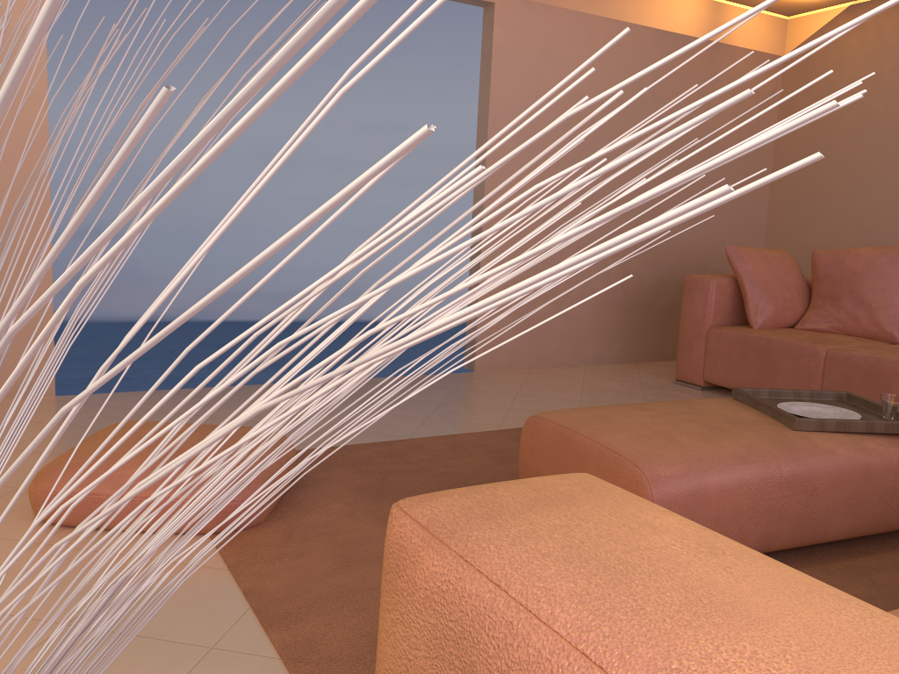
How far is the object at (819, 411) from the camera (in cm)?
243.5
